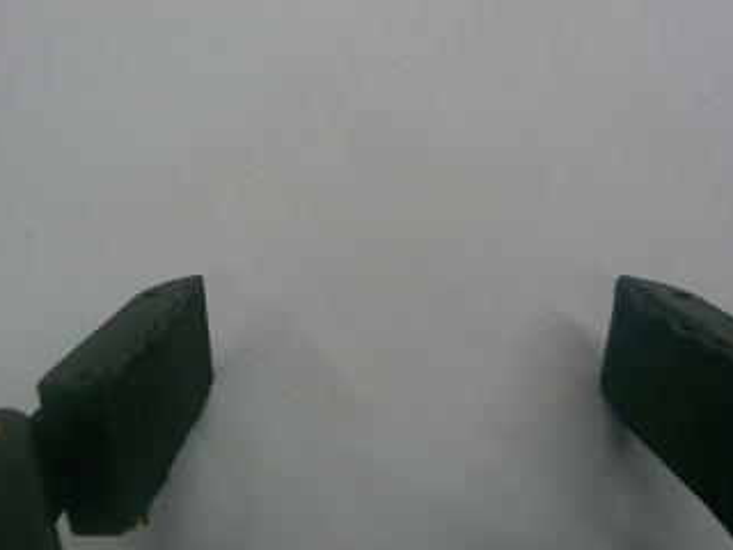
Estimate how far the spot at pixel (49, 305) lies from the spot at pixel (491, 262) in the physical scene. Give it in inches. Just about 3.9 in.
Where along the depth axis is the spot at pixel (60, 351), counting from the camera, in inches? Its depth is about 4.1 in.
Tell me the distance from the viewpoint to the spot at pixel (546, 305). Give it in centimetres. 11.0 cm from the camera.
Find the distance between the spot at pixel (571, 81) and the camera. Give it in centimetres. Approximately 14.4 cm.
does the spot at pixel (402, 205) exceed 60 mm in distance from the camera yep
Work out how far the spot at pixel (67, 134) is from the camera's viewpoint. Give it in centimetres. 13.4 cm.
